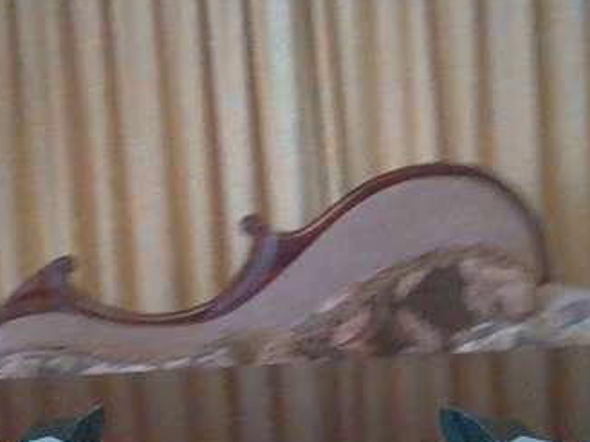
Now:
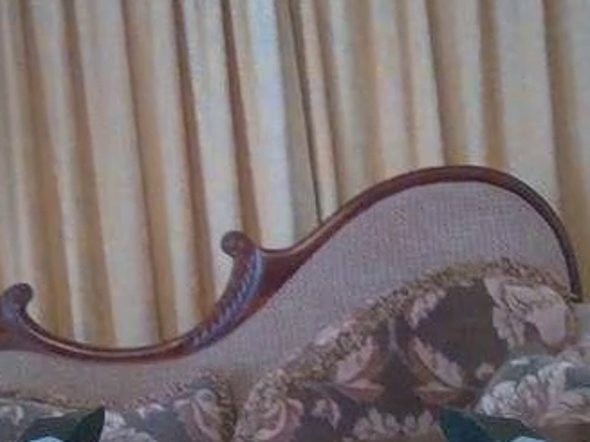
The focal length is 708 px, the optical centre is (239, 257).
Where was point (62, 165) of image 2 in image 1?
[98, 152]
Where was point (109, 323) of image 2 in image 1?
[139, 292]
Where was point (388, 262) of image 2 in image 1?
[383, 244]
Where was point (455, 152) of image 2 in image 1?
[449, 148]
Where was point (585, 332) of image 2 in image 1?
[548, 306]
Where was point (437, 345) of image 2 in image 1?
[421, 314]
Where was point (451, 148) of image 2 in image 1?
[446, 145]
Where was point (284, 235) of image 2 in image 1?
[293, 219]
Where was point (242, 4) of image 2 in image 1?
[262, 11]
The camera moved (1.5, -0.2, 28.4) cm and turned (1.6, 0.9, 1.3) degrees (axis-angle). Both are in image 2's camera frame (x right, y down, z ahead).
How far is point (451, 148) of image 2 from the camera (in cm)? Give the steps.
Same point in image 1: (446, 145)
Lens distortion: small
Without the rotation = (446, 145) rotated by (-1.6, -0.9, -1.3) degrees = (431, 161)
Disparity in x = 431 − 451 = -20 px
Pixels from centre = 431 − 239 = 192 px
Depth = (focal length × move right − pixels from centre × move ahead) ÷ disparity = (708 × 1.5 − 192 × 28.4) ÷ (-20) = (1062 − 5452.8) ÷ (-20) = -4390.8 ÷ (-20) = 219.5 cm
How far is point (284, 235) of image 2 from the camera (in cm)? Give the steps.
Same point in image 1: (293, 219)
Lens distortion: small
Without the rotation = (293, 219) rotated by (-1.6, -0.9, -1.3) degrees = (281, 238)
Disparity in x = 281 − 284 = -3 px, too small to triangulate
Depth ≈ 218.8 cm
